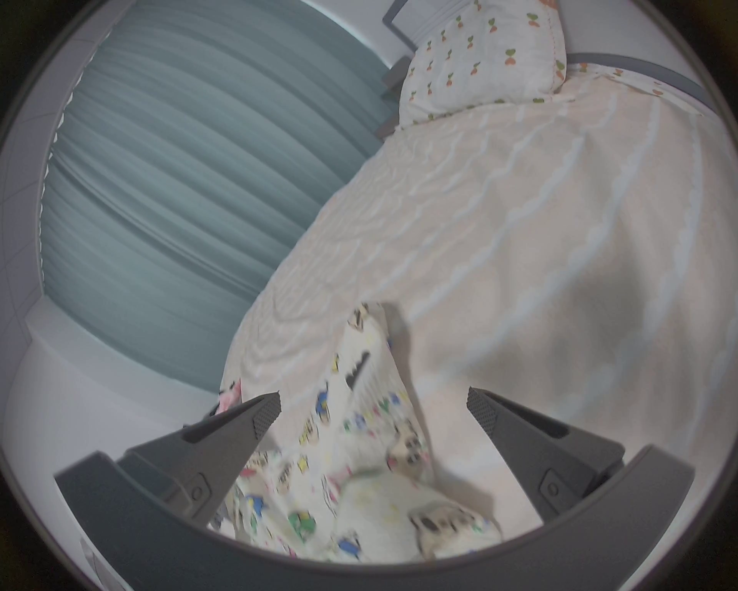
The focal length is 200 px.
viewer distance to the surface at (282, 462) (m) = 0.242
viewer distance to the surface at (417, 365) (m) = 0.178
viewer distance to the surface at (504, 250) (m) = 0.163
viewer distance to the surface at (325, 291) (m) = 0.408
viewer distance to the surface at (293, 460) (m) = 0.227
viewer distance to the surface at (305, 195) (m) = 1.107
